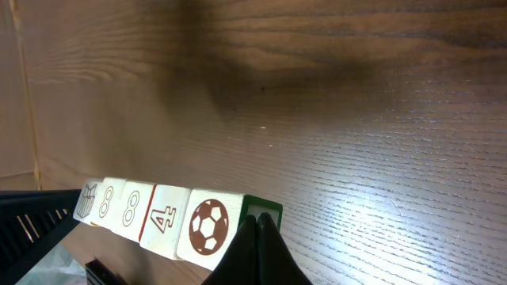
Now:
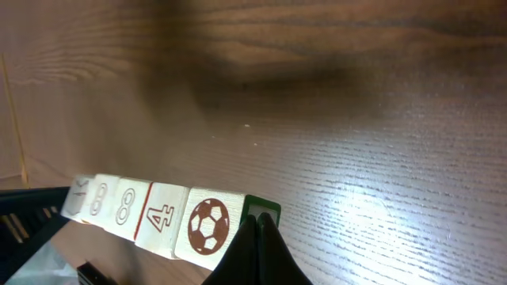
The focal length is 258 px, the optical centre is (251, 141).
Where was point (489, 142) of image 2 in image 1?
[497, 147]
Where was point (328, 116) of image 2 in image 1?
[342, 120]
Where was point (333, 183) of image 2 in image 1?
[345, 183]
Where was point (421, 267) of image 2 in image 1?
[429, 266]
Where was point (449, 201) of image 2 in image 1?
[458, 202]
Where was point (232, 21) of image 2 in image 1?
[252, 29]
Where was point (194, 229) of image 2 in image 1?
moved
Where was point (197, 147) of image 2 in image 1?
[213, 147]
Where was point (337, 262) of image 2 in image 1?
[348, 260]
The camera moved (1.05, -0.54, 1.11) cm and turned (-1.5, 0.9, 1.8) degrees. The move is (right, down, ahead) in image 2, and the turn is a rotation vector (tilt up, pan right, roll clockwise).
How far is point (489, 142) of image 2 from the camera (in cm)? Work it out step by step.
In image 1: (497, 147)
Lens distortion: small
With the camera's turn undone = (497, 147) rotated by (1.5, -0.9, -1.8) degrees = (489, 133)
Shift in y = 133 - 142 = -9 px, too small to triangulate
Depth by eye ~ 13.2 cm
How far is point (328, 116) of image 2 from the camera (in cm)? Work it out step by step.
In image 1: (342, 120)
Lens distortion: small
With the camera's turn undone = (342, 120) rotated by (1.5, -0.9, -1.8) degrees = (337, 111)
Shift in x = 337 - 328 = 9 px, too small to triangulate
Depth by eye ~ 18.1 cm
